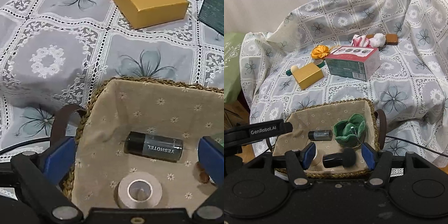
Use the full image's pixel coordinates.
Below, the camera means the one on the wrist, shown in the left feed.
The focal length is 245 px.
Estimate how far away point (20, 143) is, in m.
0.273
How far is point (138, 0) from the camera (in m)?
0.316
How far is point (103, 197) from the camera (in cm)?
23.2
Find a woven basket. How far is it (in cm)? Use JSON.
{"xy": [184, 88], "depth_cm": 28.2}
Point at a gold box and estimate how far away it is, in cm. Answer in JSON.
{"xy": [149, 4], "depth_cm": 31.5}
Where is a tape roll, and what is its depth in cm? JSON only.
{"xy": [139, 193], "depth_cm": 25.7}
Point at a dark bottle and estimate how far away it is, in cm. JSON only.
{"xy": [154, 147], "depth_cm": 29.5}
